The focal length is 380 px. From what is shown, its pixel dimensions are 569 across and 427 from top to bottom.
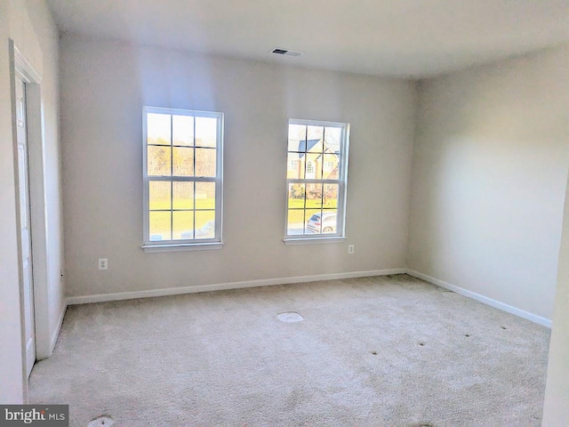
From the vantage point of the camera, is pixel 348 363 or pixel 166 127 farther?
pixel 166 127

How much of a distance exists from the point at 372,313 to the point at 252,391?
1.83 meters

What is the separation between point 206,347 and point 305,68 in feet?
11.0

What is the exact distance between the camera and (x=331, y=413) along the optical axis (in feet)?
7.31

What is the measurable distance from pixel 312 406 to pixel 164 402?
0.90m

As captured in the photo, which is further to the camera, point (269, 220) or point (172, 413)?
point (269, 220)

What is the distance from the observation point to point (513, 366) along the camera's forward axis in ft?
9.34

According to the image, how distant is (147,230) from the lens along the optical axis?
4.11 meters

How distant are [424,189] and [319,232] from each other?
156cm

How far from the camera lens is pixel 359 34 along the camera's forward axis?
11.2 ft

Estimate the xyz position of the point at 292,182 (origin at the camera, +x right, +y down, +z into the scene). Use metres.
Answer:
(0.10, -0.39, 4.77)

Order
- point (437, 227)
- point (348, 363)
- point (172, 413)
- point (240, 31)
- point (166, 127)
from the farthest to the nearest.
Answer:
point (437, 227)
point (166, 127)
point (240, 31)
point (348, 363)
point (172, 413)

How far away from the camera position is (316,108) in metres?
4.72

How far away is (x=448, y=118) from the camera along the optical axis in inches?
186

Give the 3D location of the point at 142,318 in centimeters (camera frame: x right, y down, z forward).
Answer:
(-133, 99, 355)

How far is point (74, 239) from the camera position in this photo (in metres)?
3.83

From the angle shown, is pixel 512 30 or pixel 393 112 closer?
pixel 512 30

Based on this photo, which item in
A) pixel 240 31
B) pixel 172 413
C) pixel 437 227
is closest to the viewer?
pixel 172 413

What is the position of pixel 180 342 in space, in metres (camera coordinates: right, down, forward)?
(-0.84, 1.06, 3.08)

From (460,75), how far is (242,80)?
8.53 feet

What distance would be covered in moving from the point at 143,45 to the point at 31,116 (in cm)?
168

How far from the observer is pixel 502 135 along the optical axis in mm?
4074

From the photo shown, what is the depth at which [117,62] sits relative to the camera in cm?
381
